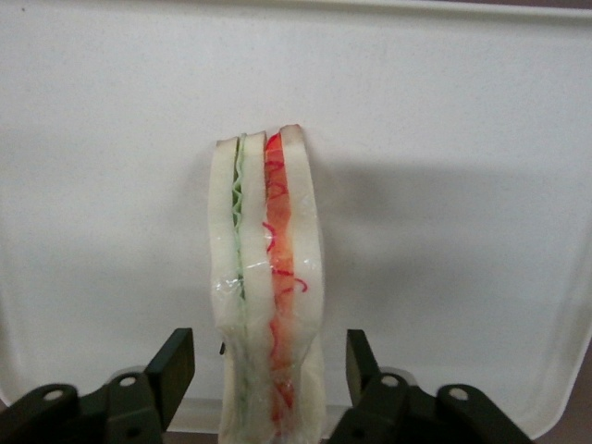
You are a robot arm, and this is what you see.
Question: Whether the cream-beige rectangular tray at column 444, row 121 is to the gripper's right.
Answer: Yep

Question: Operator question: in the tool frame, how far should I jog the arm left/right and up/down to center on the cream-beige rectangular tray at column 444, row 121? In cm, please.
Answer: Move 9.0 cm right and 10.3 cm up.

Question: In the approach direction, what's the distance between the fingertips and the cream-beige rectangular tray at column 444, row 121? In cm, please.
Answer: About 4.4 cm along the axis.

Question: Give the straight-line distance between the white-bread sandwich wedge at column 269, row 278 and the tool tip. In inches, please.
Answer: 1.4 in, roughly.

